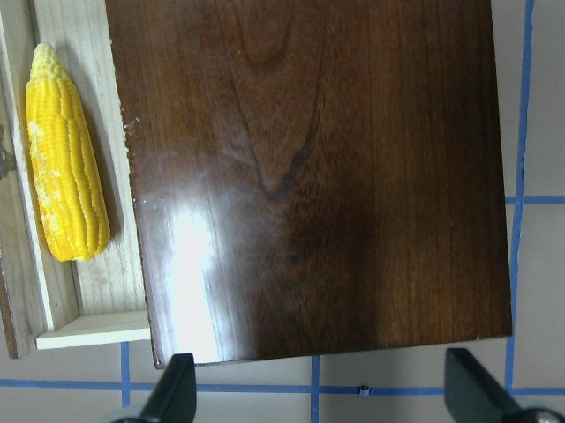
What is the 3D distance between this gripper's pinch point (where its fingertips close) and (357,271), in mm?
137

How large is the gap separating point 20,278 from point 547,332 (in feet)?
1.900

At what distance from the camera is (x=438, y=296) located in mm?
290

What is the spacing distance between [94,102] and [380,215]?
0.927 feet

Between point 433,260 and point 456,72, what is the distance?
0.130m

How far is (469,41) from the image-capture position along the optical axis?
27.5 centimetres

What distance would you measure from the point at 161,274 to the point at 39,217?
147 millimetres

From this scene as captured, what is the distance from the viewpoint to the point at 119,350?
1.712 ft

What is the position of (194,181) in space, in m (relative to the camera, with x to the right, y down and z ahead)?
(-0.063, -0.022, 0.288)

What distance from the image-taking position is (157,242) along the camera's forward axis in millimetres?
291

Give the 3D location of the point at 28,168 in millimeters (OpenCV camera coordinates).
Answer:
(-220, -38, 351)

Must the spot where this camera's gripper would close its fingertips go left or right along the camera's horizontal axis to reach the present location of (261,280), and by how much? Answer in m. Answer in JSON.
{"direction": "left", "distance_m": 0.029}

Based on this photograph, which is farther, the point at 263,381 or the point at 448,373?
the point at 263,381

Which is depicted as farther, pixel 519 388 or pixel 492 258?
pixel 519 388

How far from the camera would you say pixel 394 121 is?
0.281 m

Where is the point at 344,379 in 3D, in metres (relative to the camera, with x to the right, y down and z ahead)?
(0.075, 0.209, 0.514)

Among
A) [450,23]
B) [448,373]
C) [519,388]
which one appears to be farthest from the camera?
[519,388]

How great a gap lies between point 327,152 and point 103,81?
0.236 meters

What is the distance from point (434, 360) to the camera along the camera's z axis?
510mm

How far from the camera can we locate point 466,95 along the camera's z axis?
27.8 cm

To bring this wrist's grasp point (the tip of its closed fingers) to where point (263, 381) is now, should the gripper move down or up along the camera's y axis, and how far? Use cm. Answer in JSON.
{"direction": "down", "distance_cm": 15.5}

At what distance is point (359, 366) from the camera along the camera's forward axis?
1.682ft

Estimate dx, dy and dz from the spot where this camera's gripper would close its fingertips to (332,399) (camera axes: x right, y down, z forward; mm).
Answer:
(48, 178, 356)

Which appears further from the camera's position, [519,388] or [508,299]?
[519,388]

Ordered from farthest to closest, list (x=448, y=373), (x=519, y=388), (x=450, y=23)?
1. (x=519, y=388)
2. (x=450, y=23)
3. (x=448, y=373)

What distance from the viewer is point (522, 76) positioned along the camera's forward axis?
47.9 centimetres

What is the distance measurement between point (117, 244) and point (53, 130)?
0.383ft
